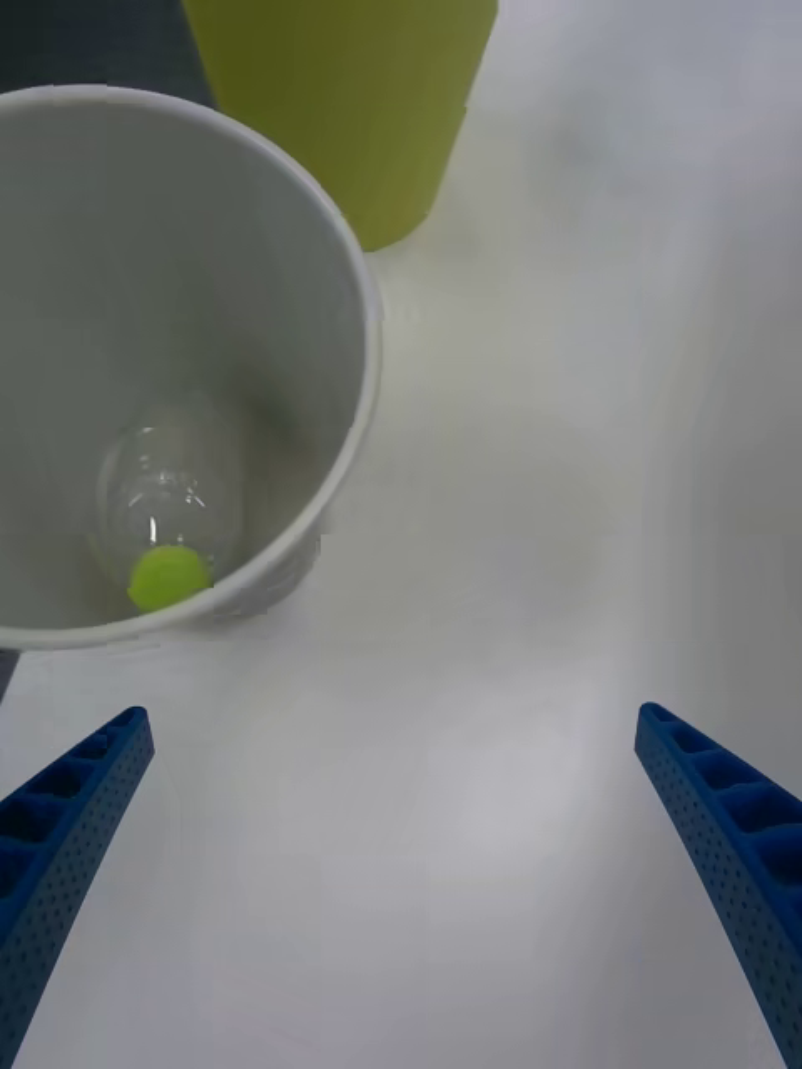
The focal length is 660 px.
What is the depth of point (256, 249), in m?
0.290
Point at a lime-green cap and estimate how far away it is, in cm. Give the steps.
Pixel: (159, 577)
Opposite edges: (128, 594), (200, 558)
Span in pixels = √((200 − 128)² + (594 − 558)²) = 80 px
Real span ≈ 3.1 cm
Depth = focal length × real span ÷ span in pixels = 660 × 3.1 ÷ 80 = 25.6 cm
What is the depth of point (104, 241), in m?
0.301
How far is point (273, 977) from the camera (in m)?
0.383
